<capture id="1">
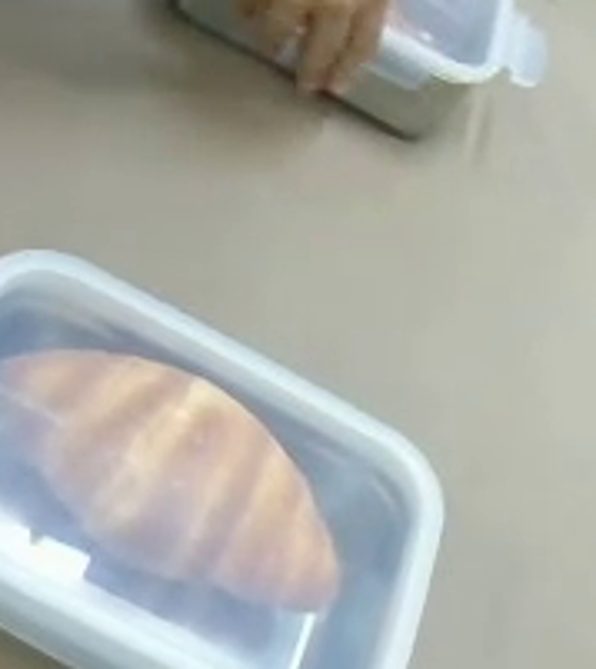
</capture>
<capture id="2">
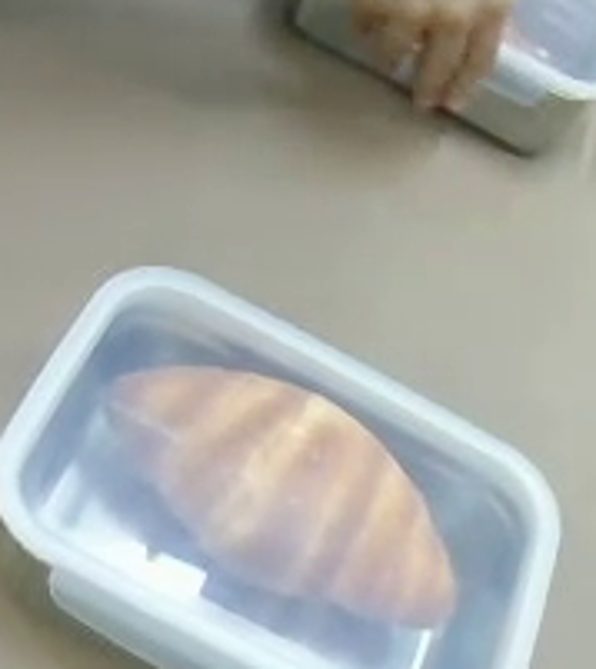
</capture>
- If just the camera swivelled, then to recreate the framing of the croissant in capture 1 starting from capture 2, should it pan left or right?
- Right.
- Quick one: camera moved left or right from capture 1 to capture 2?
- Left.
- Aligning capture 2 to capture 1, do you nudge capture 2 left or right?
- Left.
